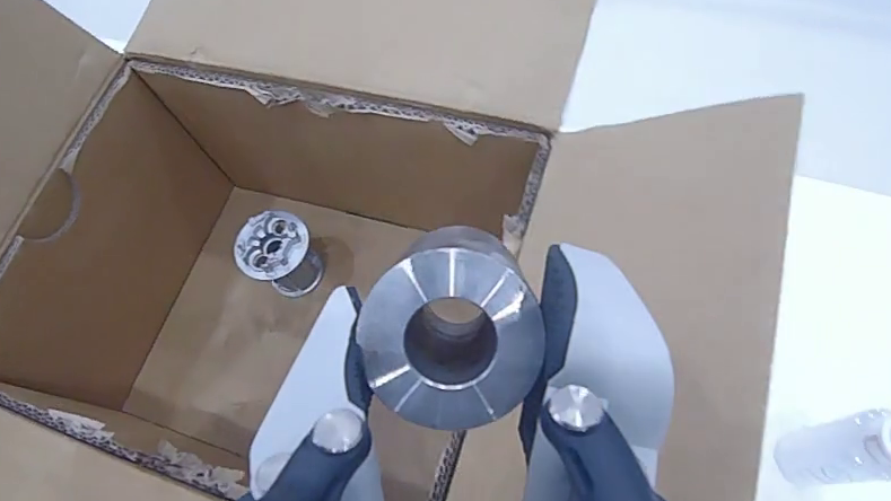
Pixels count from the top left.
Hey, can you tell me if the short metal cylinder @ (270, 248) is narrower than 4 centimetres? Write 1 for yes and 0 for no. -> 0
which way does the bottle need to move to get to the short metal cylinder? left or right? -> Left
in this photo, which way does the bottle have to slide to end up at the box @ (5, 199): right or left? -> Left
relative to the camera, is the bottle farther or closer than the short metal cylinder? -> Closer
Is the short metal cylinder down or up from the bottle, going by the image? -> Up
is the box @ (5, 199) down or up from the bottle in the frame -> Up
